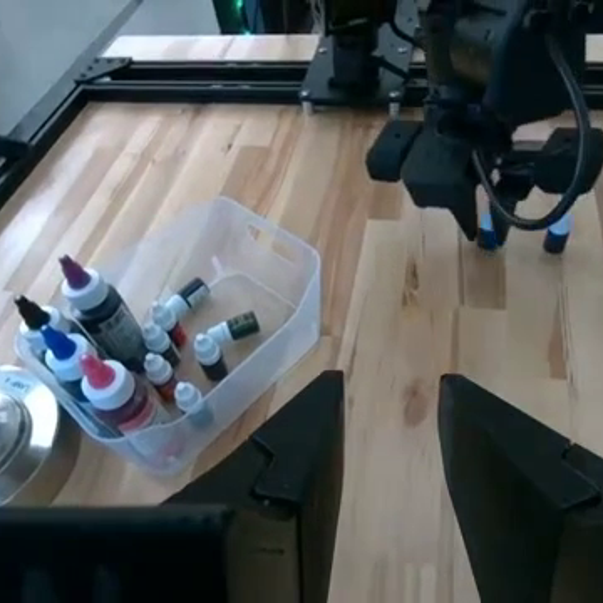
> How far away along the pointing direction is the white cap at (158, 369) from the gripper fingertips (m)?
0.262 meters
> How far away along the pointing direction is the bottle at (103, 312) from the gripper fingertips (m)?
0.259 meters
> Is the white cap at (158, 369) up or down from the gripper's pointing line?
down
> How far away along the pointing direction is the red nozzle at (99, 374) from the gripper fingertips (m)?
0.195 meters
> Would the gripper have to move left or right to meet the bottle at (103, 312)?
left
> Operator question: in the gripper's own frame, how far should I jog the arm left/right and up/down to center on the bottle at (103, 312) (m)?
0.185 meters left, 0.078 meters down
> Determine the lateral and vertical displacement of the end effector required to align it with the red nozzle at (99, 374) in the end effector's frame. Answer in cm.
16.2 centimeters left, 9.4 centimeters down
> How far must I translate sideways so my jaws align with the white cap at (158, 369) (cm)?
15.3 centimeters left
